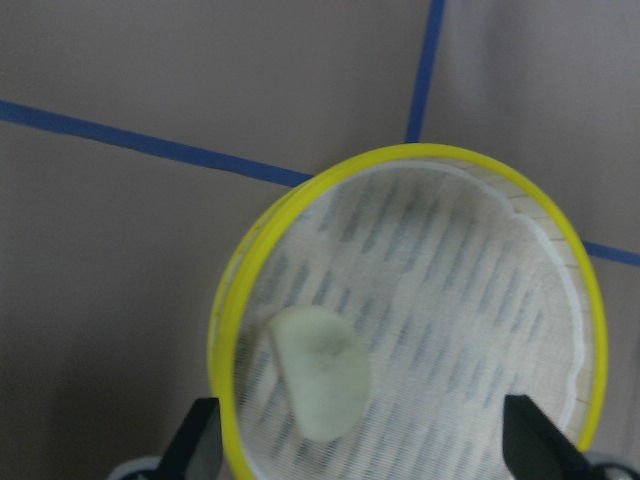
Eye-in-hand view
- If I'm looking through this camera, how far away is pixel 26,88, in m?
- I'd estimate 0.234 m.
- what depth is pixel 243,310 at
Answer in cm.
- Maybe 22.6 cm.
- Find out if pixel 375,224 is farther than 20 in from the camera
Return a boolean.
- false
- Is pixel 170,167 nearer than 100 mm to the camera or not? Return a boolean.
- false
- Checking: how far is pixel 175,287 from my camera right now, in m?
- Estimated at 0.255 m.
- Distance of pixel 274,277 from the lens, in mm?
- About 245 mm from the camera.
